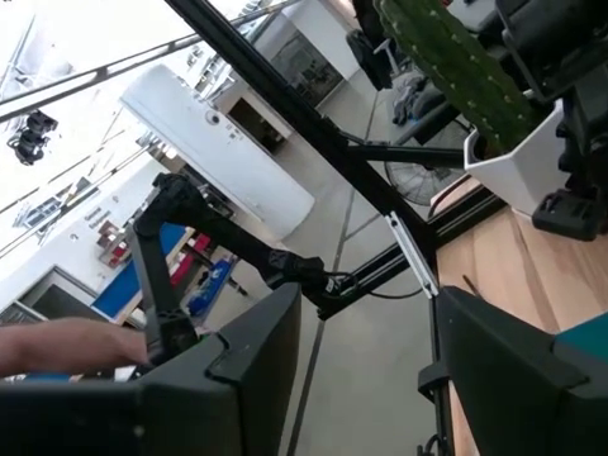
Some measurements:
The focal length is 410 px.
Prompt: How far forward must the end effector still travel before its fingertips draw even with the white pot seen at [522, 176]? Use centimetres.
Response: 37.8 centimetres.

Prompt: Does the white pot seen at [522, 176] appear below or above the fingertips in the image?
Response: Above.

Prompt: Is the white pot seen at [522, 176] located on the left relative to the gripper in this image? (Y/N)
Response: N

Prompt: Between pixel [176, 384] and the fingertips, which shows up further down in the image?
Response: Pixel [176, 384].

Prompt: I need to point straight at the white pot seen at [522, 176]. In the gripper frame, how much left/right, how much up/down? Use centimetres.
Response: Right by 21.3 centimetres, down by 5.4 centimetres.

